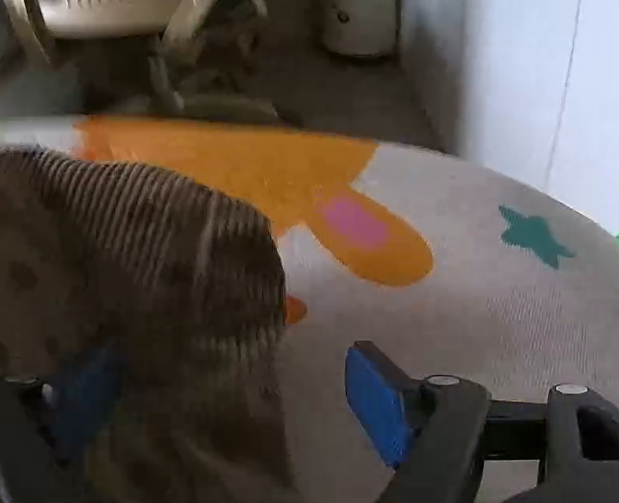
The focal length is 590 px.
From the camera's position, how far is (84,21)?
0.937 m

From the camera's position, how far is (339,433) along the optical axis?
18.9 centimetres

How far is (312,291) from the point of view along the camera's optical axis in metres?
0.240

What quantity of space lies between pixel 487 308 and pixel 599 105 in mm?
536

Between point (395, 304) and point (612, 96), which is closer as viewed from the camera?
point (395, 304)

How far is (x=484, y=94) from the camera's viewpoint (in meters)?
1.069

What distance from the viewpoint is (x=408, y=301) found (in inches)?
9.33

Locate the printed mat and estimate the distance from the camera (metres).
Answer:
(496, 312), 0.234 metres

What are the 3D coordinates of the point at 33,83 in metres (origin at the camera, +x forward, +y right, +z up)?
(1.108, -0.578, 0.356)

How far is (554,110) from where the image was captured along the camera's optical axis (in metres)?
0.779

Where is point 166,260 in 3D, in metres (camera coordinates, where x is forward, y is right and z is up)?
(0.166, -0.041, -0.003)

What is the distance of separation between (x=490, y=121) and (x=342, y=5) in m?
0.893

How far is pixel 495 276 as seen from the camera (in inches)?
9.84

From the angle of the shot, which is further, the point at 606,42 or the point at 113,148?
the point at 606,42

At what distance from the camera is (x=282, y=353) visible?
215mm

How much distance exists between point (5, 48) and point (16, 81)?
0.286 feet

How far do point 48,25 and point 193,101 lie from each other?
0.430 metres

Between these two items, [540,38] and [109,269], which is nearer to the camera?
[109,269]

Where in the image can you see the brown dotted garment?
[34, 280]
